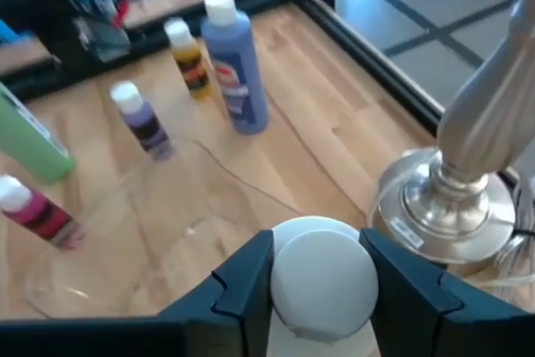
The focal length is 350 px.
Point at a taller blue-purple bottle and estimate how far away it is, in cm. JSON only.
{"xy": [225, 27], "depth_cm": 32.9}
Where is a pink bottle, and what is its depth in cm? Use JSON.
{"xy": [24, 205], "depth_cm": 31.5}
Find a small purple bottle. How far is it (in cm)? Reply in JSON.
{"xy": [136, 111], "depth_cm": 36.7}
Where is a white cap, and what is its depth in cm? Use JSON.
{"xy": [6, 192], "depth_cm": 30.0}
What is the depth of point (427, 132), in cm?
41.6
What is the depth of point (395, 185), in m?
0.338
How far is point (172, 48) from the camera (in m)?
0.421
